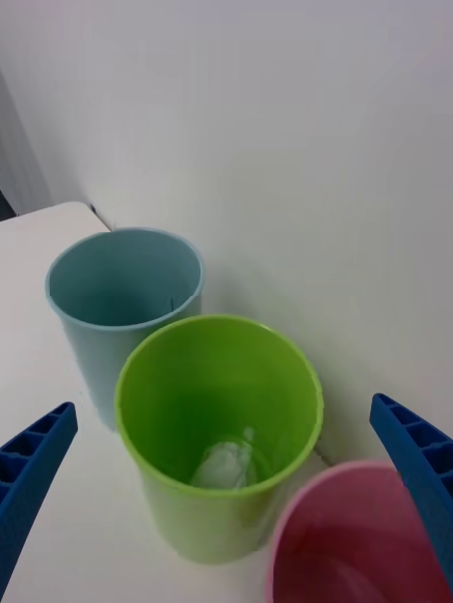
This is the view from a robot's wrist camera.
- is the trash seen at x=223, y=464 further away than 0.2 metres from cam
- yes
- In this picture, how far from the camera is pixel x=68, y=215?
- 0.885 metres
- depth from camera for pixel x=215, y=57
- 0.396 metres
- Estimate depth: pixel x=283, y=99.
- 0.345 metres
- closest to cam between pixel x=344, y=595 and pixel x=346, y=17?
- pixel x=346, y=17
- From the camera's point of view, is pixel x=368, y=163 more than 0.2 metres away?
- yes
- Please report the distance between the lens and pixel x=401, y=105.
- 0.265 metres
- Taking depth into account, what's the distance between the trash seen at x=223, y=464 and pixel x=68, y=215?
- 0.678 metres
